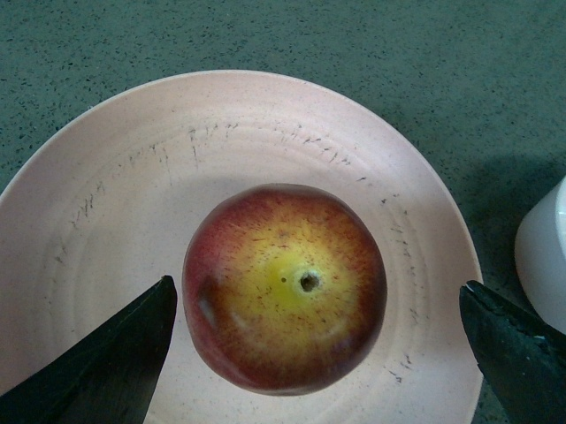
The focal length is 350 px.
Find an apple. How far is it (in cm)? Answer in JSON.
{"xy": [286, 287], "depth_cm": 10.9}
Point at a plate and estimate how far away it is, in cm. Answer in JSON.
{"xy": [103, 209], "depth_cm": 18.0}
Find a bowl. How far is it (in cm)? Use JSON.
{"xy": [539, 262], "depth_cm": 18.2}
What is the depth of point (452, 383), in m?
0.154
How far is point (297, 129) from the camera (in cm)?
21.5
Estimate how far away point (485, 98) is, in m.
0.268
